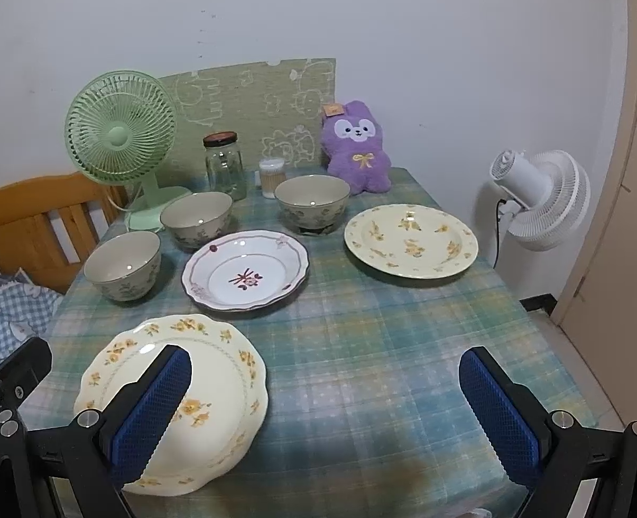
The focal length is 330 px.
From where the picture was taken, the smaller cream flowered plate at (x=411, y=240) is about 517 millimetres away.
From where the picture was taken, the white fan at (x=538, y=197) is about 673 millimetres away.
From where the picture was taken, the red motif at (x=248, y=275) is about 459 millimetres away.
